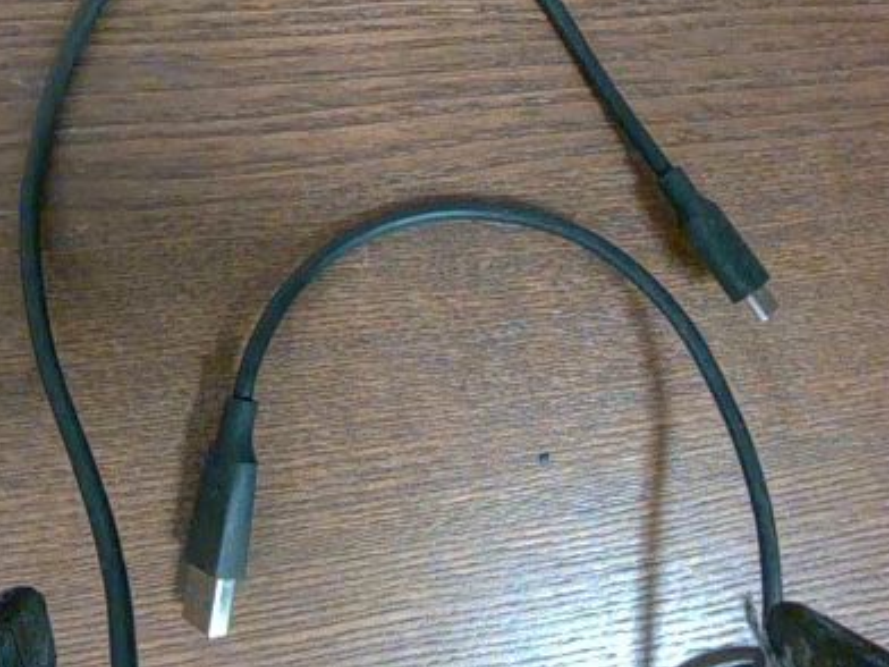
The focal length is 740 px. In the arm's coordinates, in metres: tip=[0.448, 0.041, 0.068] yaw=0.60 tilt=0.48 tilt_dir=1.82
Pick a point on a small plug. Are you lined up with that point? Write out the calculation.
Small plug: pixel (218, 543)
Going straight down, the gripper lands at: (352, 520)
Error right in the picture ≈ -0.029 m
Error up in the picture ≈ -0.002 m
Picture right, in the arm's axes = (cos(yaw), sin(yaw)) = (cos(0.60), sin(0.60)) = (0.825, 0.565)
Picture up, in the arm's axes = (-sin(yaw), cos(yaw)) = (-0.565, 0.825)
Move = error right * picture right + error up * picture up = -0.029 * (0.825, 0.565) + (-0.002) * (-0.565, 0.825) = (-0.023, -0.018) m
New position = tip + move = (0.448, 0.041) + (-0.023, -0.018) = (0.425, 0.023) m
Distance to move = sqrt((-0.023)^2 + (-0.018)^2) = 0.029 m
Lined up (within 0.02 m)? 0.029 >= 0.02, so no
